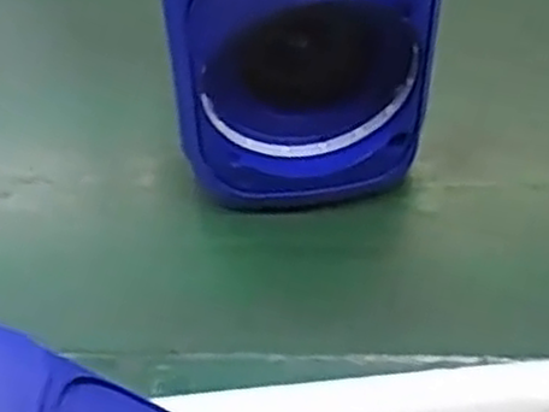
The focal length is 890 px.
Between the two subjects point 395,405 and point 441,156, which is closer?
point 395,405

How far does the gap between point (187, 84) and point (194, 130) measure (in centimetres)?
3.7

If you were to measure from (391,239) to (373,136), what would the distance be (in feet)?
0.253

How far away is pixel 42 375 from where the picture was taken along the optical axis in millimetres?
249

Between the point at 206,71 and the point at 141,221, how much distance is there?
5.42 inches

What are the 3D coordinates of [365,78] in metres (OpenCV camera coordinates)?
(0.062, -0.087, 0.614)

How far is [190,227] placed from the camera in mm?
647

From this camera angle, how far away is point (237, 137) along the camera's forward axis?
621 mm

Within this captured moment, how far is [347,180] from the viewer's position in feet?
2.122

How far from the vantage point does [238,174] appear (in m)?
0.623

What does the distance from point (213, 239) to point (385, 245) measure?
0.407ft

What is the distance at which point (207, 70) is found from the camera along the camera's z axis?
1.856 feet

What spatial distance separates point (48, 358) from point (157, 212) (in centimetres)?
39.7

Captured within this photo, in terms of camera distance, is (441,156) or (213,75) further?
(441,156)

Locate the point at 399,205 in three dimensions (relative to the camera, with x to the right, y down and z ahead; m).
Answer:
(0.091, -0.001, 0.668)

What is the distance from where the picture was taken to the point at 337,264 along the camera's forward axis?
0.640 metres

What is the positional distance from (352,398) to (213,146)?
18.9 cm

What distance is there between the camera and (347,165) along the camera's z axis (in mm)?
639

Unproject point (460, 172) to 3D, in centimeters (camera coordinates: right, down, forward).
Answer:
(13.7, -2.5, 67.2)

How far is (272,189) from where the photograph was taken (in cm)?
64.1
